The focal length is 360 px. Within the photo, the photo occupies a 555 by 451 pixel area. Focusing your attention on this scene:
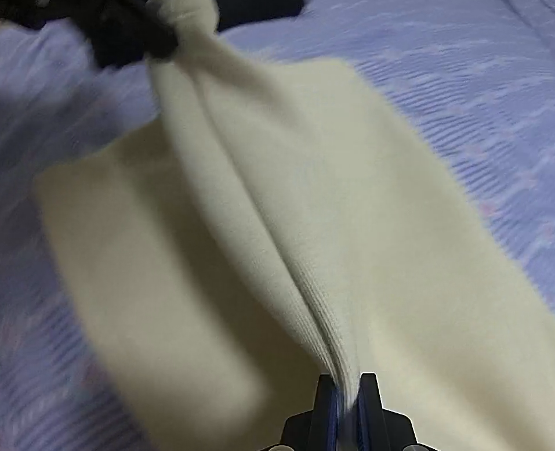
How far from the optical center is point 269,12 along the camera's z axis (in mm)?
354

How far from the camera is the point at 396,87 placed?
0.958 feet

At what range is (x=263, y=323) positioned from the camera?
160 millimetres

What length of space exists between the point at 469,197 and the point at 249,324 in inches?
7.01

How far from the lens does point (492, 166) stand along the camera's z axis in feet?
0.841

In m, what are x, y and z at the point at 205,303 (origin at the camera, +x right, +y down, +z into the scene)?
(-0.036, 0.037, 0.167)

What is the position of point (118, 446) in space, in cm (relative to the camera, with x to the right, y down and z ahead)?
(-8.3, 9.9, 13.4)

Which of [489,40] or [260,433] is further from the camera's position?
[489,40]

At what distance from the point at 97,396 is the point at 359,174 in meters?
0.194

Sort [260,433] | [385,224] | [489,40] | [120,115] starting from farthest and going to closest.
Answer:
[489,40] > [120,115] > [385,224] > [260,433]

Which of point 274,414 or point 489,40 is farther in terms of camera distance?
point 489,40

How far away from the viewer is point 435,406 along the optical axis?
14.7cm

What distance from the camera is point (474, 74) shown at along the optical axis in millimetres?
351

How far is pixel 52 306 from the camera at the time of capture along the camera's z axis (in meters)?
0.166

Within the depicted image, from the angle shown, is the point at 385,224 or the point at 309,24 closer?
the point at 385,224

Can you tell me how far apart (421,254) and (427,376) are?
7.1 cm

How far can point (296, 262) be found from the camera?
5.21 inches

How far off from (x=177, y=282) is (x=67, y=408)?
9.0cm

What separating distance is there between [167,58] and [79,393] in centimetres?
17.5

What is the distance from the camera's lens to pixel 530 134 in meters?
0.304

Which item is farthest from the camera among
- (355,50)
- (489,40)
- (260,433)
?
(489,40)

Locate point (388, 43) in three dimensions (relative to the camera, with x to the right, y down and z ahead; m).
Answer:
(0.112, -0.210, 0.347)

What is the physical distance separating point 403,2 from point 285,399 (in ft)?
1.827
